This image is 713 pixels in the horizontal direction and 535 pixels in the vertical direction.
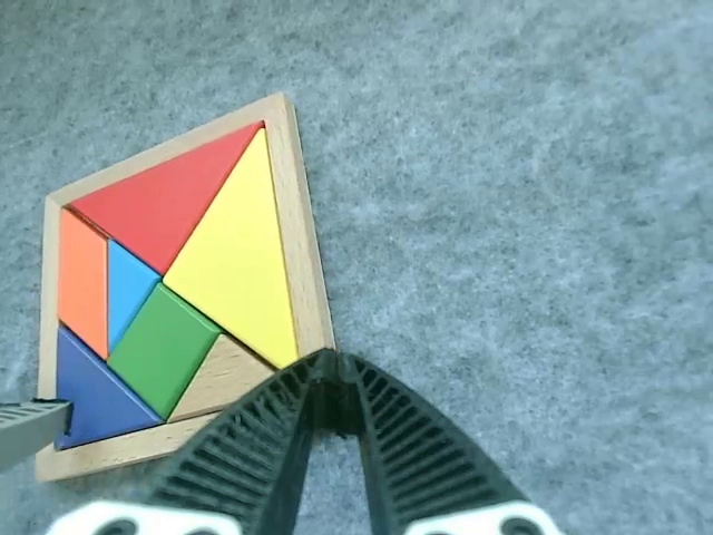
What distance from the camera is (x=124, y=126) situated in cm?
22.6

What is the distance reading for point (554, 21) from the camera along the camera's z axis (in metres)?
0.167

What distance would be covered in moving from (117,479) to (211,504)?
12.1cm

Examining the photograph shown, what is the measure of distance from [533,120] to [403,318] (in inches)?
2.94

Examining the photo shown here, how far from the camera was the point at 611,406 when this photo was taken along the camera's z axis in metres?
0.131

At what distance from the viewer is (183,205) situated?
18.7 centimetres

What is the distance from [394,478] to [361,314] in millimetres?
79

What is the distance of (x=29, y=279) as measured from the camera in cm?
22.0

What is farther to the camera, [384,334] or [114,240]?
[114,240]

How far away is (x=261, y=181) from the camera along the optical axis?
17.8cm

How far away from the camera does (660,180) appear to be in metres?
0.142

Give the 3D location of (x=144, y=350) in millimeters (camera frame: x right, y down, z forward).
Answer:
(-78, 29, 175)

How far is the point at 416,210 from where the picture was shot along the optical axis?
0.165m

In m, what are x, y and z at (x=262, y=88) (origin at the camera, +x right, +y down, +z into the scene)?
(-0.044, -0.073, 0.204)

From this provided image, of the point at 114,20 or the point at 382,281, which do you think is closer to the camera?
the point at 382,281

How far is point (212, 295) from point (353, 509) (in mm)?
82

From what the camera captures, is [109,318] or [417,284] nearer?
[417,284]
